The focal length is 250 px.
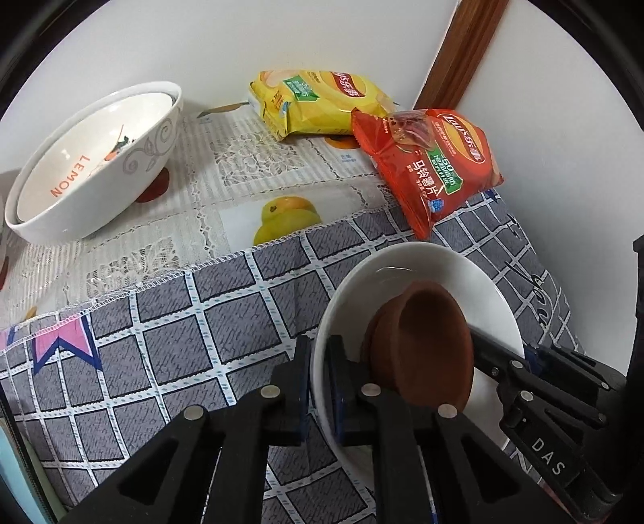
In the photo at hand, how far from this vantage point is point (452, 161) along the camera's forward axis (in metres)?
0.180

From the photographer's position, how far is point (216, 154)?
20.0 centimetres

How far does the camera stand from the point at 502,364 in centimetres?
9.9

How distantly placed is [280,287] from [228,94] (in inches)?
10.78

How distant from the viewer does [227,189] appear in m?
0.182

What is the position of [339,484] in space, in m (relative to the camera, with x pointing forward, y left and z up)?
(0.107, -0.012, -0.117)

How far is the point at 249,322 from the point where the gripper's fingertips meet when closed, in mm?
42

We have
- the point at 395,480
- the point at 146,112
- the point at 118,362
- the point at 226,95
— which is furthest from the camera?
the point at 226,95

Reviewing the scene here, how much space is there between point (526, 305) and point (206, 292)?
27.1cm

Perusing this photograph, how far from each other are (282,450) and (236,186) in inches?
7.52

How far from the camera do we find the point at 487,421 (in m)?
0.098

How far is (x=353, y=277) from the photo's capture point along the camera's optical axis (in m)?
0.100

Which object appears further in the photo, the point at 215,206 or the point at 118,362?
the point at 215,206

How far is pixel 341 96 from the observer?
21.2cm

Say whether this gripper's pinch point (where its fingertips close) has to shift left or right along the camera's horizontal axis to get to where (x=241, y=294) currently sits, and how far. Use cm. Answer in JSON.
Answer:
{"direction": "left", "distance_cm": 4.6}

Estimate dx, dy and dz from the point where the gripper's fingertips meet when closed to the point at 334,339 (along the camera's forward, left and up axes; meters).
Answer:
(-0.035, -0.007, 0.012)

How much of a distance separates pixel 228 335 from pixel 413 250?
0.111 meters

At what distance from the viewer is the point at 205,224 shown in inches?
6.22

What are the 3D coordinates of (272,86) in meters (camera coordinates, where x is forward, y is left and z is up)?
(0.191, 0.046, 0.195)

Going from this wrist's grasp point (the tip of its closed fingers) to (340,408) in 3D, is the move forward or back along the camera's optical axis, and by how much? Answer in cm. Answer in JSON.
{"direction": "back", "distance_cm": 5.9}

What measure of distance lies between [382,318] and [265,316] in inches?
2.80

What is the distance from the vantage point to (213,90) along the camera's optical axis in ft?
0.728

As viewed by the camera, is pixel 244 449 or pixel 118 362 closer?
pixel 244 449

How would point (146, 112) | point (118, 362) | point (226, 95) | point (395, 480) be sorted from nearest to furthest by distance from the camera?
point (395, 480), point (118, 362), point (146, 112), point (226, 95)

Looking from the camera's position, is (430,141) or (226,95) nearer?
(430,141)

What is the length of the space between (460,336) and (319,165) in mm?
185

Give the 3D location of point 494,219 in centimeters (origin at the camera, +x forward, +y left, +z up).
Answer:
(24.2, -21.7, 7.5)
